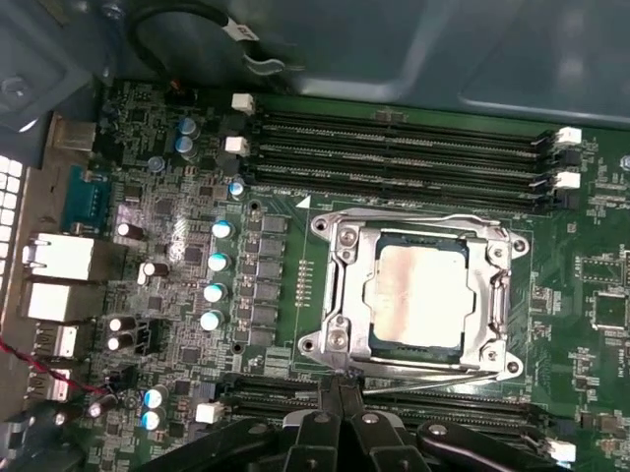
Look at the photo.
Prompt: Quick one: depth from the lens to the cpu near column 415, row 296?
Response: Roughly 175 millimeters from the viewpoint.

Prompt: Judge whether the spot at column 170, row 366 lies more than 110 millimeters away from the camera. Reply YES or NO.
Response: YES.

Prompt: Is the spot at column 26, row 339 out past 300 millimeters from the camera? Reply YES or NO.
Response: NO.

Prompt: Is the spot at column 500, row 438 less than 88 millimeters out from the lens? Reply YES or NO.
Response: NO.

